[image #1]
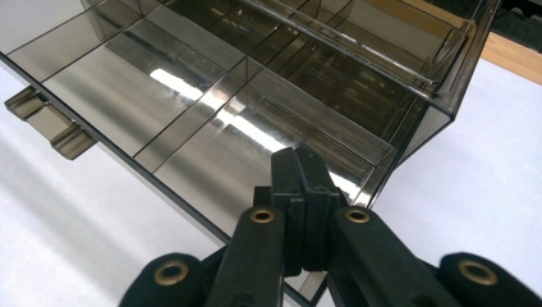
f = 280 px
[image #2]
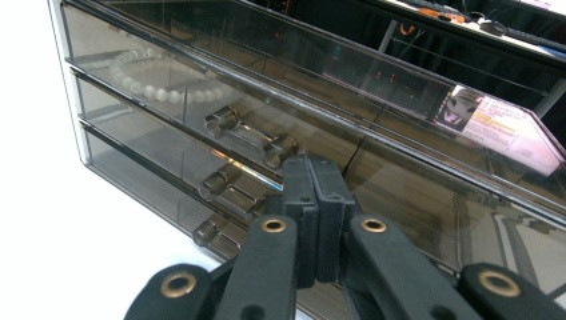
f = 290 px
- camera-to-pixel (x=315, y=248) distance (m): 0.076
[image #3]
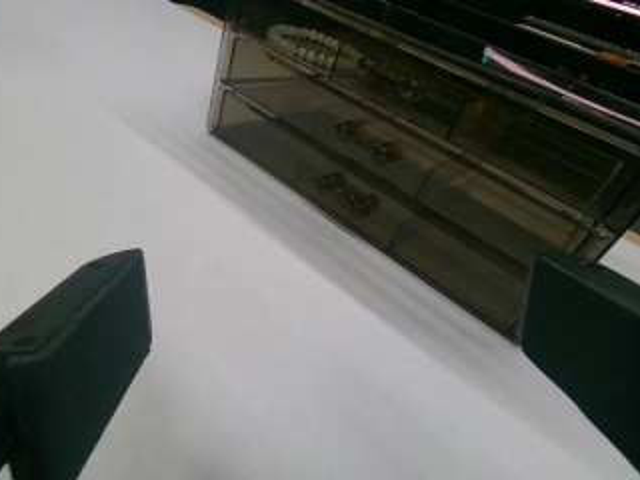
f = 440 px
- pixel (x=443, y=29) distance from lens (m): 0.314
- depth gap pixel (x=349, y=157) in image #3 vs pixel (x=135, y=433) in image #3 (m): 0.114
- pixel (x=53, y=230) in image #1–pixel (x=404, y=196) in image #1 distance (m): 0.225
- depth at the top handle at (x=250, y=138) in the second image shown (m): 0.117
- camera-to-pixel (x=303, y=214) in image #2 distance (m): 0.074
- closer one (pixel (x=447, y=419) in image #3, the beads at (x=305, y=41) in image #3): pixel (x=447, y=419) in image #3
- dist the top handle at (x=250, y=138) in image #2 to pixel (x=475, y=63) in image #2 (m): 1.852
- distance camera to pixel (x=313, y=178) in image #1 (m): 0.083
